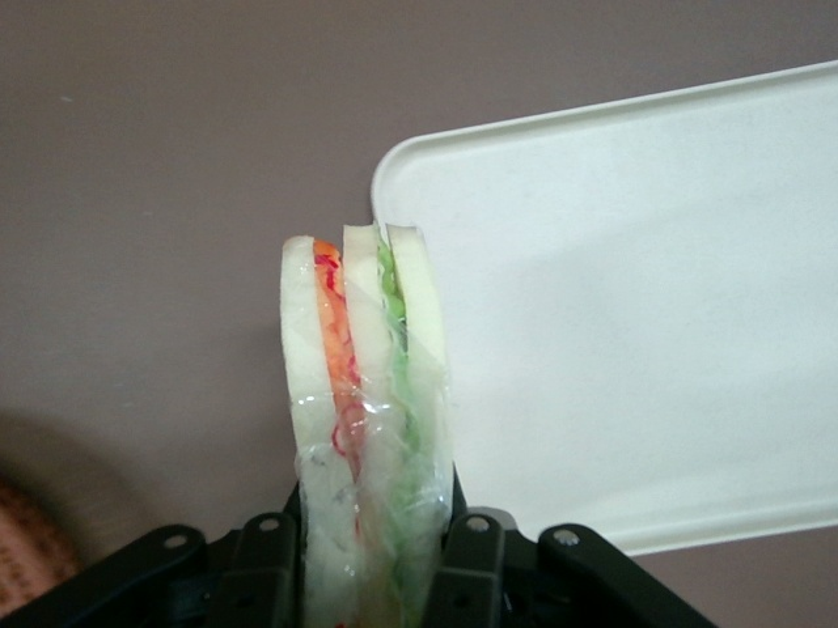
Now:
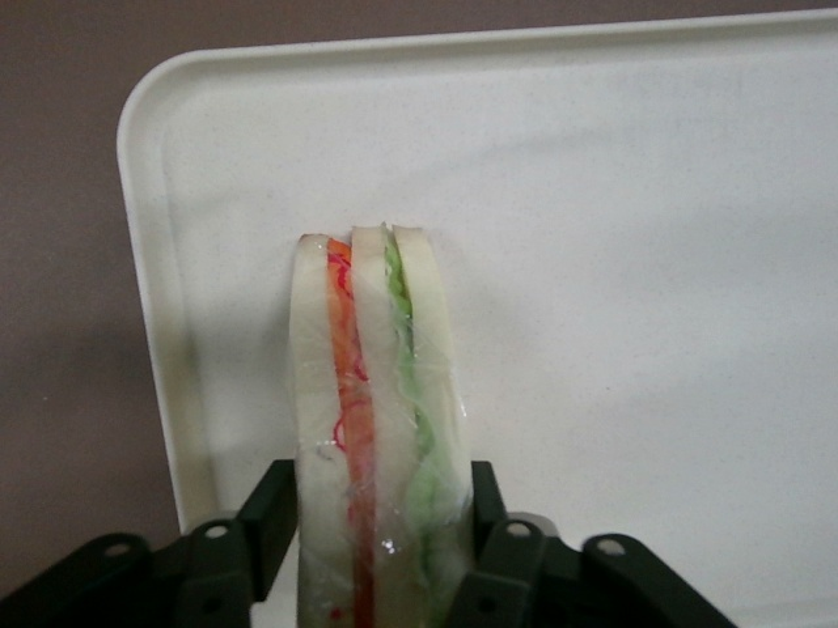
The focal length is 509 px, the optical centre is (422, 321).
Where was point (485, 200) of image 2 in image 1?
[590, 207]
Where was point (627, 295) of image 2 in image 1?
[693, 260]
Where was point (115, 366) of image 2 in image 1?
hidden
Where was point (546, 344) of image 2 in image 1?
[640, 297]
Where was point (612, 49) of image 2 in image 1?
[662, 106]
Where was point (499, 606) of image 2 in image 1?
on the gripper
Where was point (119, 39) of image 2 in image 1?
[364, 136]
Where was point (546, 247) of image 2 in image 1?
[633, 233]
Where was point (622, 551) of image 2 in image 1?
on the gripper
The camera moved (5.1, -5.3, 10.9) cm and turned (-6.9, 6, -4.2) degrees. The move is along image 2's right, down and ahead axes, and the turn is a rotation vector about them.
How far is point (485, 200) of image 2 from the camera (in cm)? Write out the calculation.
In image 1: (590, 207)
Lens distortion: small
With the camera's turn undone = (590, 207) rotated by (6.9, -6, 4.2) degrees = (547, 156)
Parallax in x = 547 - 485 = 62 px
Pixels from centre = 547 - 422 = 125 px
Depth = (focal length * move right - pixels from centre * move ahead) / parallax = (509 * 5.1 - 125 * 10.9) / 62 = (2595.9 - 1362.5) / 62 = 1233.4 / 62 = 19.9 cm
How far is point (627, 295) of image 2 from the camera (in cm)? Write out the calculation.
In image 1: (693, 260)
Lens distortion: small
With the camera's turn undone = (693, 260) rotated by (6.9, -6, 4.2) degrees = (638, 219)
Parallax in y = 219 - 295 = -76 px
Pixels from centre = 219 - 321 = -102 px
Depth = (focal length * move down - pixels from centre * move ahead) / parallax = (509 * (-5.3) - (-102) * 10.9) / (-76) = (-2697.7 - (-1111.8)) / (-76) = -1585.9 / (-76) = 20.9 cm
